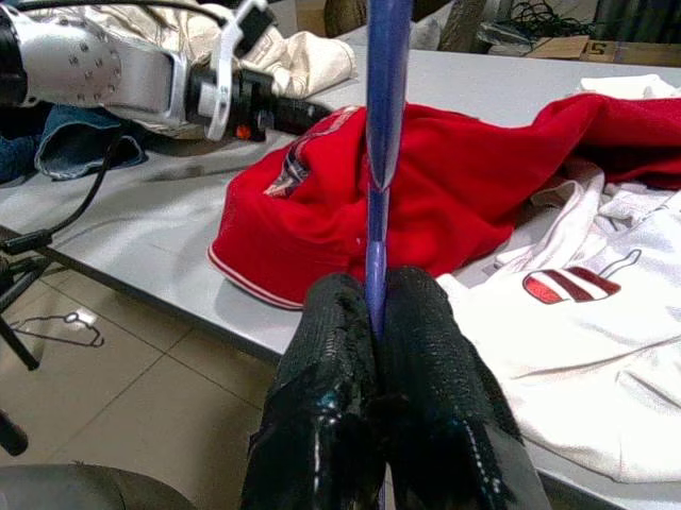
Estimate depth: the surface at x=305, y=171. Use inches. about 11.0 inches
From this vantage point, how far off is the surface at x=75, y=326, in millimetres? about 1299 millimetres
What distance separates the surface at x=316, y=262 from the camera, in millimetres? about 249 millimetres
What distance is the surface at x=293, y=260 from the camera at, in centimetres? about 25.4 centimetres
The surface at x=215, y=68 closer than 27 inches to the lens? yes
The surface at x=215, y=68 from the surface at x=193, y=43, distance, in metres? about 0.302 metres
